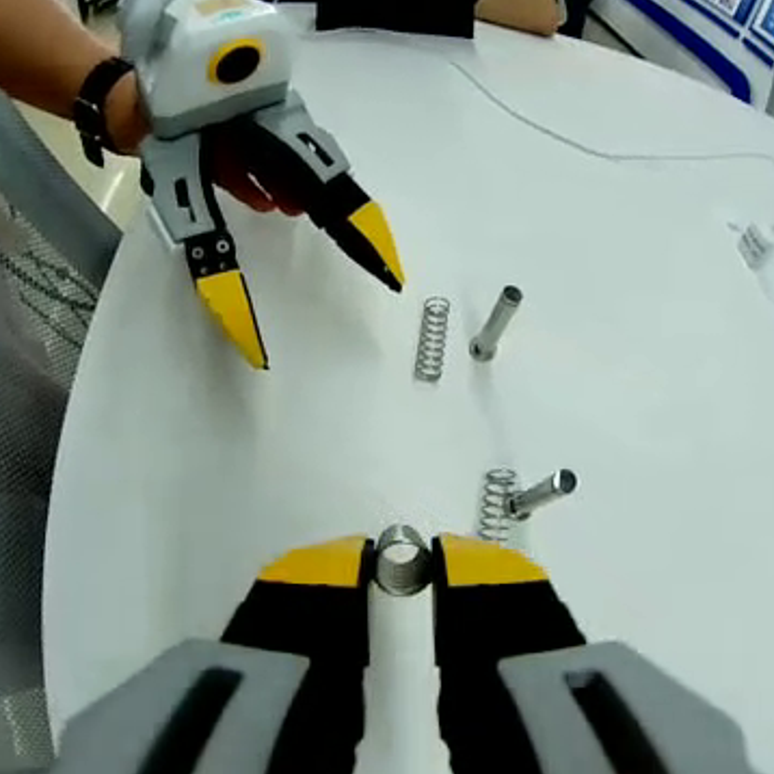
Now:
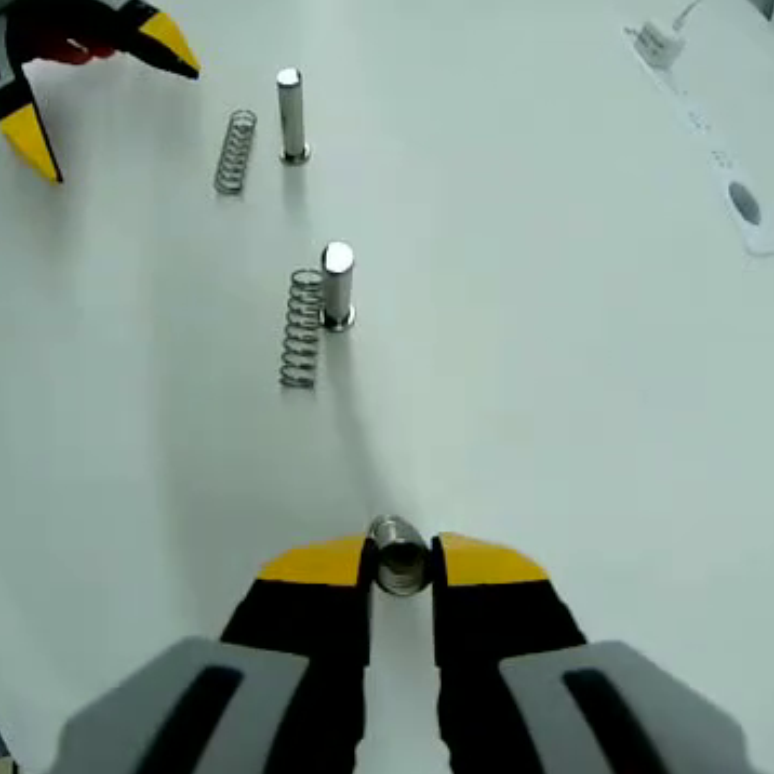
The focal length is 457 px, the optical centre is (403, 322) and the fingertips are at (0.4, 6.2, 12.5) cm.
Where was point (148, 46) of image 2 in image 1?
[351, 236]
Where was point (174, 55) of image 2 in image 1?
[380, 260]
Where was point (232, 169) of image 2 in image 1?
[431, 356]
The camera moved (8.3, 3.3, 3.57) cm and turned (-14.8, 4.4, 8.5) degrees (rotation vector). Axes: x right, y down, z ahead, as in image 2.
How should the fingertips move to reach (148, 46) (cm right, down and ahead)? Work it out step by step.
Match in image 1: (351, 236)
Lens distortion: too large to triangulate
Estimated depth ≈ 18.5 cm
Right of the camera ≈ -13.8 cm
Down from the camera ≈ -14.9 cm
From the fingertips = (right, down, depth) − fingertips = (-13.8, -14.9, 18.5) − (0.4, 6.2, 12.5) = (-14.2, -21.1, 6.0) cm
Would closing now pinch that exact spot? no
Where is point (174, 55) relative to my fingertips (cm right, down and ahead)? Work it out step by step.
Match in image 1: (380, 260)
Lens distortion: too large to triangulate
Estimated depth ≈ 18.9 cm
Right of the camera ≈ -12.1 cm
Down from the camera ≈ -14.2 cm
From the fingertips = (right, down, depth) − fingertips = (-12.1, -14.2, 18.9) − (0.4, 6.2, 12.5) = (-12.5, -20.4, 6.4) cm
Would closing now pinch that exact spot? no
